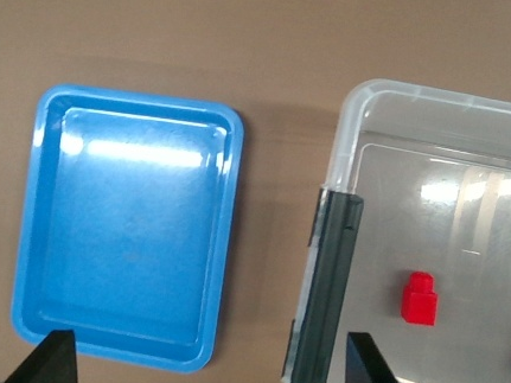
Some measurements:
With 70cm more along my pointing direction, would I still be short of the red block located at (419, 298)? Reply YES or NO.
NO
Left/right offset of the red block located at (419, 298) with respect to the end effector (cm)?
21.4cm right
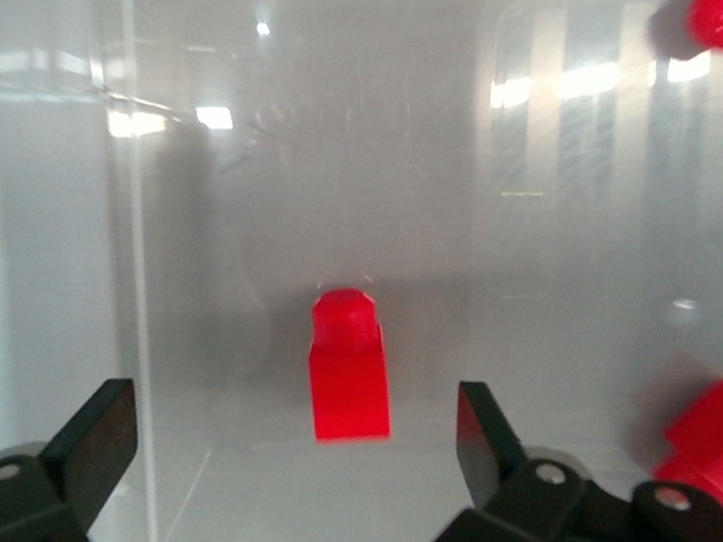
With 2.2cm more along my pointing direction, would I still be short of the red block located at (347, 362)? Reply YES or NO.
YES
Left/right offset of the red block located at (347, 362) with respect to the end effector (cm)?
1.7cm right
